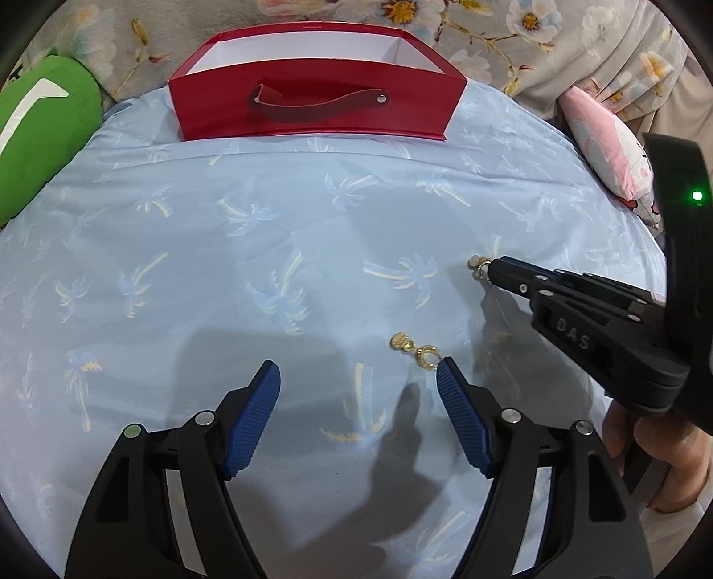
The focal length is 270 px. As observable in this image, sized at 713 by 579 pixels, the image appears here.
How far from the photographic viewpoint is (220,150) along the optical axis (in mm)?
225

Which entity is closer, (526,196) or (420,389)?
(420,389)

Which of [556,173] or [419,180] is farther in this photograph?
[556,173]

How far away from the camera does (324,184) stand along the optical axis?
219mm

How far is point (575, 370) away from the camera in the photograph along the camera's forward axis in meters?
0.15

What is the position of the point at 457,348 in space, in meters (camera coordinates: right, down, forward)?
(0.061, 0.035, 0.155)

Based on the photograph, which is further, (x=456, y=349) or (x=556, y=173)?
(x=556, y=173)

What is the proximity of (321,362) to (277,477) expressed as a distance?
6.5 cm

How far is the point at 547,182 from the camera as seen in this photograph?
12.47 inches

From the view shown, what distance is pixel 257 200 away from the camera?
20.1 cm

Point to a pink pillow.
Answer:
(606, 147)

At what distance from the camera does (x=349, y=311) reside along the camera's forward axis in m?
0.16

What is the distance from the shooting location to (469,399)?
0.08m

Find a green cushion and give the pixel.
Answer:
(40,134)

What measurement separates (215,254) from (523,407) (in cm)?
22.5

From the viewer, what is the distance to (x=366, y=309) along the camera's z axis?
0.530 ft

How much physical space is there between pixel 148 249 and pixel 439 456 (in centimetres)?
23.6

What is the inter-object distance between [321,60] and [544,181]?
34.2cm

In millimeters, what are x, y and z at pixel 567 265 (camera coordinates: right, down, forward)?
(215, -24, 217)

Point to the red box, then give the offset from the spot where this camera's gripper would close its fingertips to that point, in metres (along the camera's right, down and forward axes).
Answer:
[312,107], offset (-0.041, -0.207, 0.086)
